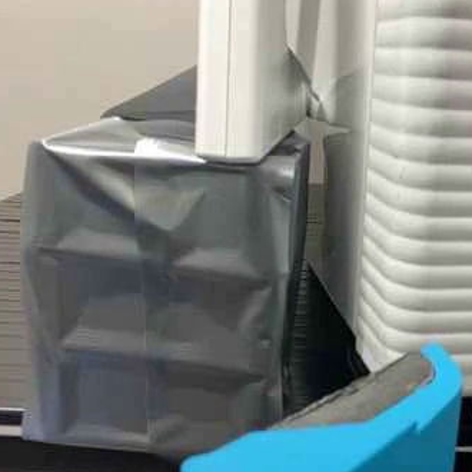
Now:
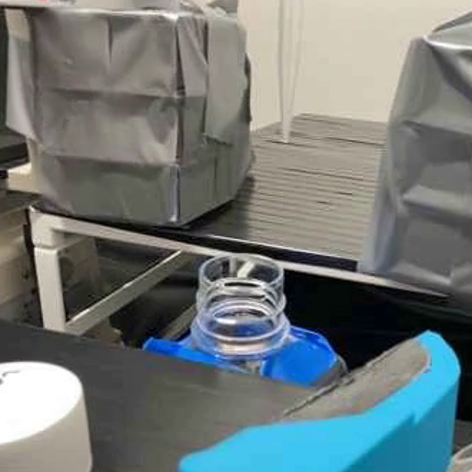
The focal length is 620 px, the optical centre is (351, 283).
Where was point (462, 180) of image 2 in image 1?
[135, 317]
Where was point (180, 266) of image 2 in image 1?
out of view
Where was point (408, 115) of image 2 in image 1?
[43, 241]
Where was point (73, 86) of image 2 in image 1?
out of view
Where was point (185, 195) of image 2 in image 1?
out of view
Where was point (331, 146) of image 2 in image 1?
hidden
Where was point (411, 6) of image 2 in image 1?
[171, 56]
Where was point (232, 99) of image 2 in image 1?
out of view
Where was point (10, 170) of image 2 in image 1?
out of view
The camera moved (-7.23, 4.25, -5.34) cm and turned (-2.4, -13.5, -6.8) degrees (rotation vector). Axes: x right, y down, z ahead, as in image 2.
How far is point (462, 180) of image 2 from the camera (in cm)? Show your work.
In image 1: (135, 317)
Lens distortion: small
Corrected for the turn = (135, 317) rotated by (2.4, 13.5, 6.8) degrees = (288, 274)
Disparity in x = 288 - 462 = -174 px
Pixels from centre = 288 - 351 = -63 px
Depth = (focal length * move right - pixels from centre * move ahead) / disparity = (620 * (-7.23) - (-63) * (-5.34)) / (-174) = (-4482.6 - 336.42) / (-174) = -4819.02 / (-174) = 27.7 cm
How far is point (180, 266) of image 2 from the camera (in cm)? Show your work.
In image 1: out of view, so can't triangulate
Depth ~ 56.2 cm
